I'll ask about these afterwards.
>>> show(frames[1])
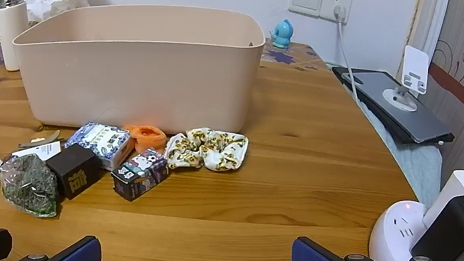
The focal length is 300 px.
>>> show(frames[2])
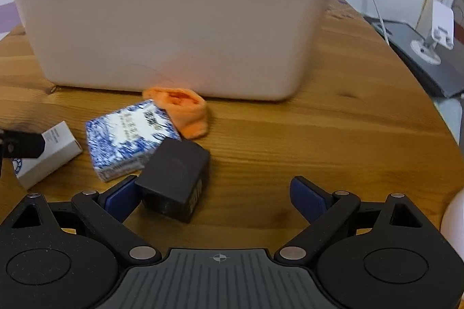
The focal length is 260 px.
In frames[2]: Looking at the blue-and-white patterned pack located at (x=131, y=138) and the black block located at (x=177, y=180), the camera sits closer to the black block.
